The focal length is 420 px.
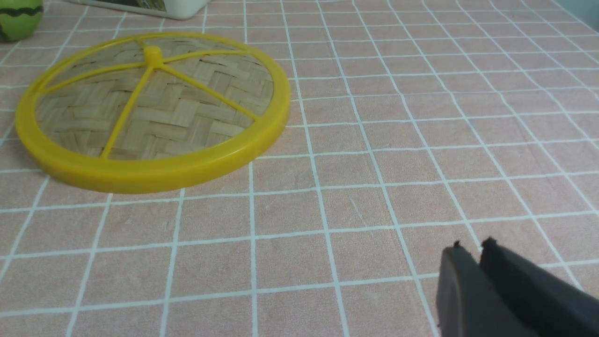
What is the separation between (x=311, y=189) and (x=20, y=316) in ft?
0.616

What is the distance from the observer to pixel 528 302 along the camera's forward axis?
0.085 metres

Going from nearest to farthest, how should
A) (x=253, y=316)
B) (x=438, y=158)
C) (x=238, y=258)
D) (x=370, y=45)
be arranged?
(x=253, y=316) < (x=238, y=258) < (x=438, y=158) < (x=370, y=45)

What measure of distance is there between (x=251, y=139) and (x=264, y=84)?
7.5 cm

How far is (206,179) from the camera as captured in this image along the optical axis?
1.009 ft

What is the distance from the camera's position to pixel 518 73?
0.439 m

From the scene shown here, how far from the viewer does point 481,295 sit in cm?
8.7

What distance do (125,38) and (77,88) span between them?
0.349 feet

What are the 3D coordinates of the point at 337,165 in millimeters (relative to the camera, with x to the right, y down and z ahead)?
(23, -8, 327)

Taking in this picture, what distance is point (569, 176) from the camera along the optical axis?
0.325 meters

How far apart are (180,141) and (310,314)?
6.20 inches

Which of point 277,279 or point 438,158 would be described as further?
point 438,158

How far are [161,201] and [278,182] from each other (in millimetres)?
82

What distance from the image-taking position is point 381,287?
24.9 cm

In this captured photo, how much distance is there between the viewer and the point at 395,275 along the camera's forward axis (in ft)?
0.837

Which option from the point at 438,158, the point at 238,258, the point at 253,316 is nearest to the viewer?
the point at 253,316

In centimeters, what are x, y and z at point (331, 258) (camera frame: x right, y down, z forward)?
(1.4, 5.1, 26.3)

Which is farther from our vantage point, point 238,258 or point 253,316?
point 238,258

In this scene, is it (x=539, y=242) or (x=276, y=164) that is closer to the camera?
(x=539, y=242)

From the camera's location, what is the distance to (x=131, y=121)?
31.5 cm

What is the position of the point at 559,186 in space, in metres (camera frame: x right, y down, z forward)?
(0.186, 0.008, 0.316)

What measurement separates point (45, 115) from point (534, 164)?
0.382 m

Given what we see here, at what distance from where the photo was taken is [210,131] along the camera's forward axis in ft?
1.047
